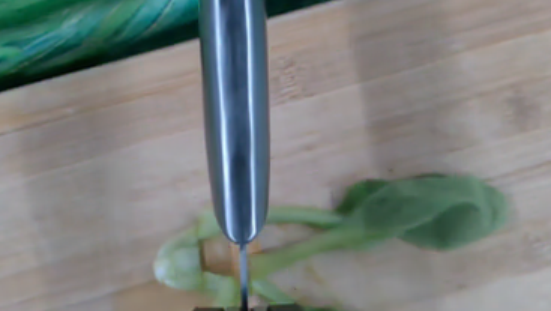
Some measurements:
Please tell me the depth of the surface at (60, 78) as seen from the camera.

0.293 m

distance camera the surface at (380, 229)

0.290 m

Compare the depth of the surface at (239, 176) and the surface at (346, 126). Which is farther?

the surface at (346, 126)

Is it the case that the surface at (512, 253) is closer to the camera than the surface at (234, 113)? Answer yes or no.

no

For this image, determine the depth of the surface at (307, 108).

0.296 m

